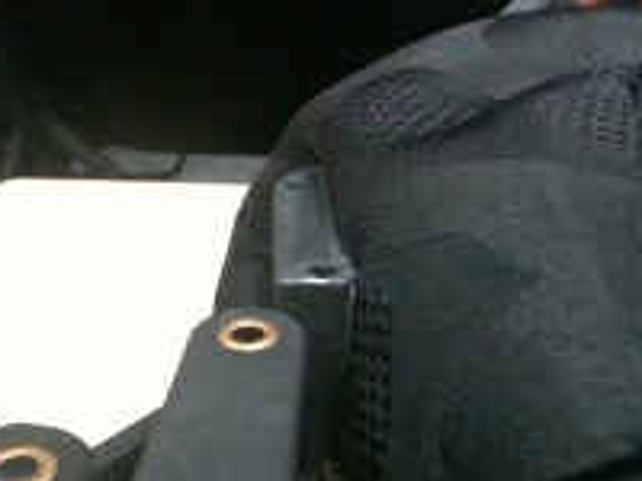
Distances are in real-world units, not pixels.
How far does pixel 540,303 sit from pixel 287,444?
approximately 2.9 cm

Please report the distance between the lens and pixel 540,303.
approximately 7.1 cm

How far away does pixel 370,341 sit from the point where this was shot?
approximately 8.2 cm

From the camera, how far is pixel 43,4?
approximately 124.5 cm

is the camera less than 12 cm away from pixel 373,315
yes

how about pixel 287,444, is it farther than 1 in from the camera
yes

